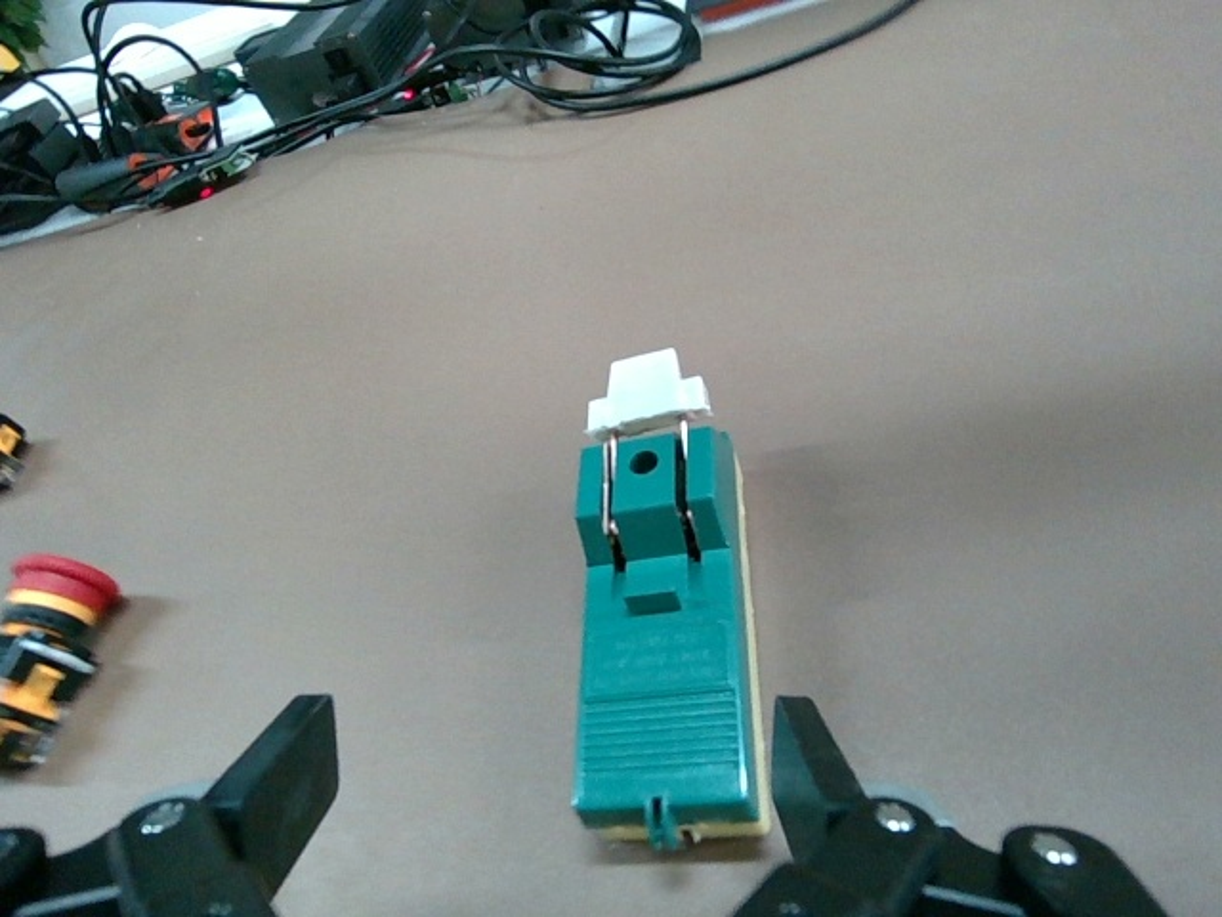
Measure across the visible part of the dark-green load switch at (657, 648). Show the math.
Real span ≈ 14.2 cm
Endpoints: (632, 357), (675, 846)
Span in the image = √((675 - 632)² + (846 - 357)²) = 491 px
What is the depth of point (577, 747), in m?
0.185
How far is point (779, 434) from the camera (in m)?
0.267
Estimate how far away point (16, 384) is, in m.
0.492
